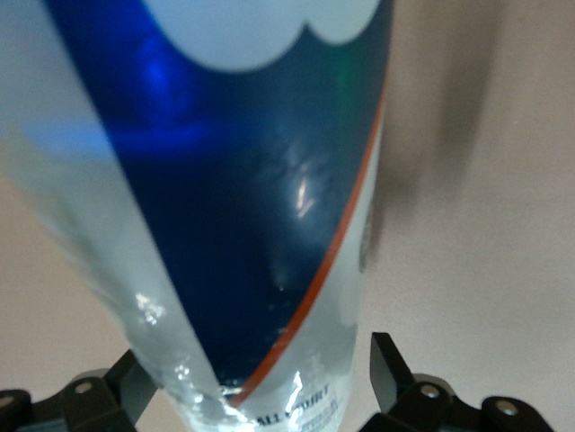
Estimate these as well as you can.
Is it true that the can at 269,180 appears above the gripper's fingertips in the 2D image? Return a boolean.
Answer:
true
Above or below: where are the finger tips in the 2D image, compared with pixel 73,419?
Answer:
above
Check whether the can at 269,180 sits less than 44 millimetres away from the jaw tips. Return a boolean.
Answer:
false
